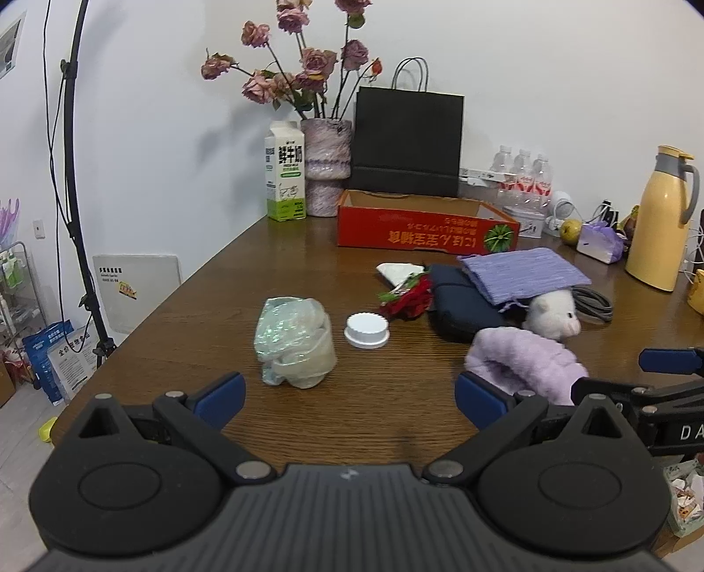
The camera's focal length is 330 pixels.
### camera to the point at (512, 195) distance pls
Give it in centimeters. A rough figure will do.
78 cm.

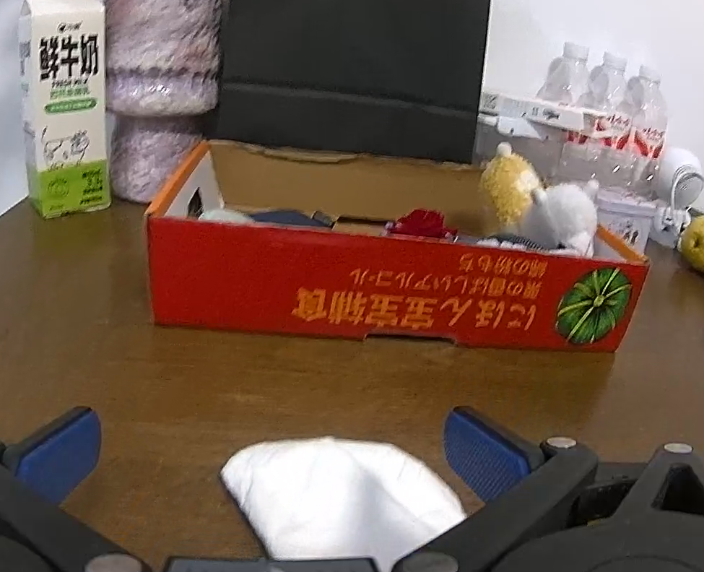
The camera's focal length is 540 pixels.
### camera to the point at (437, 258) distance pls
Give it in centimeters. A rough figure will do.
31 cm.

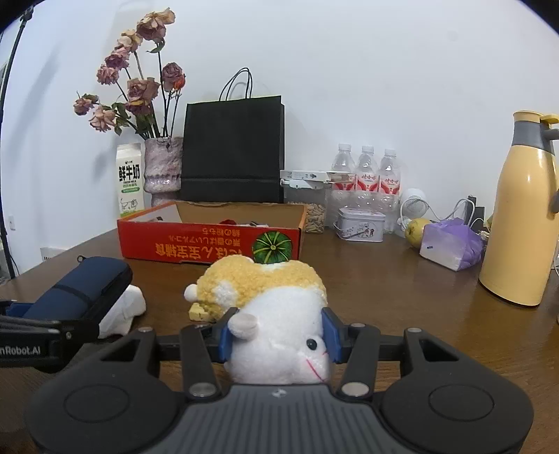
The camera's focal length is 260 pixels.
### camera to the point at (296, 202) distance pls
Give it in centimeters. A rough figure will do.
61 cm.

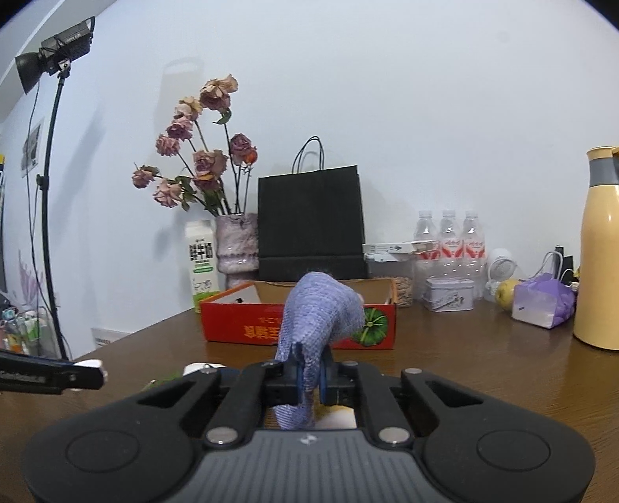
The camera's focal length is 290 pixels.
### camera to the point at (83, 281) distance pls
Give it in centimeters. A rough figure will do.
106 cm.

